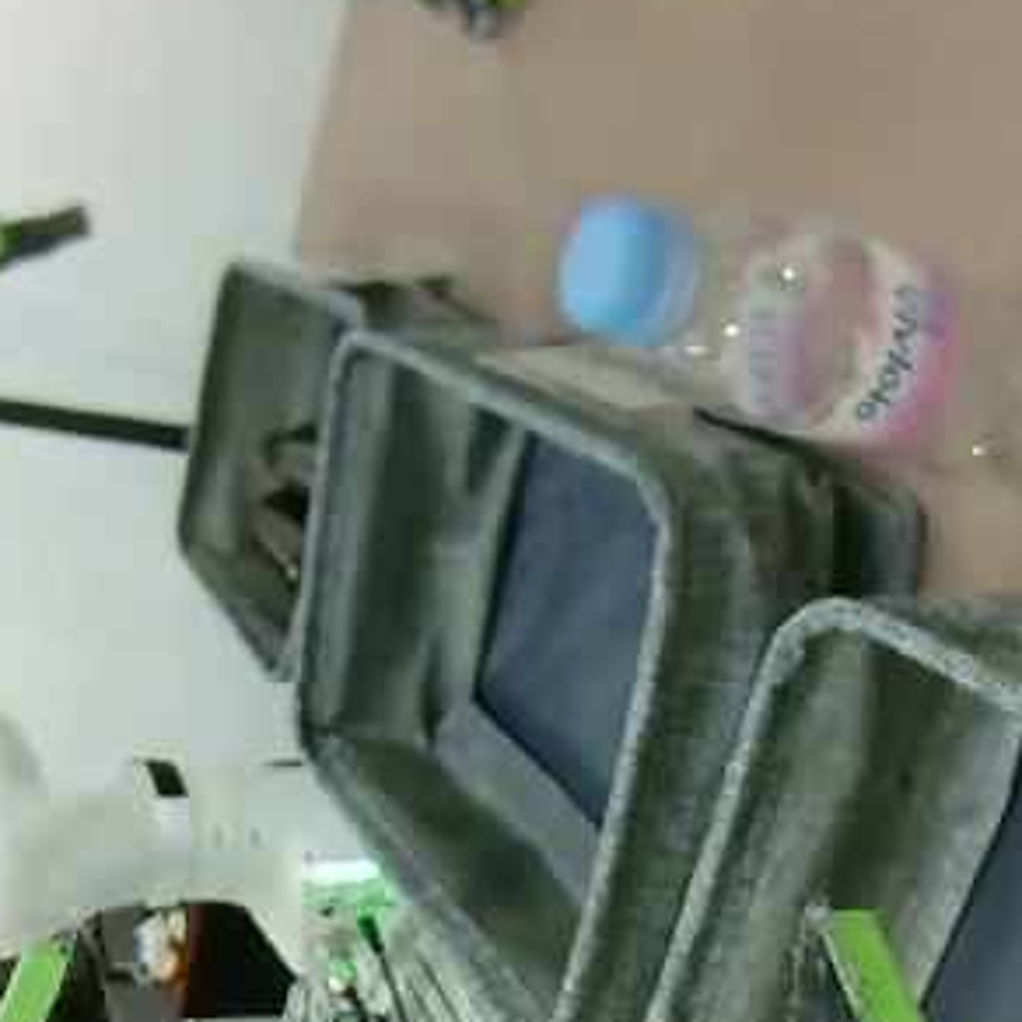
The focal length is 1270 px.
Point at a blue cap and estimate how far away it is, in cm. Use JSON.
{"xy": [635, 253], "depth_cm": 27.3}
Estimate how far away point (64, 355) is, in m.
1.452
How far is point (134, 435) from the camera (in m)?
1.455
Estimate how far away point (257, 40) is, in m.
1.359
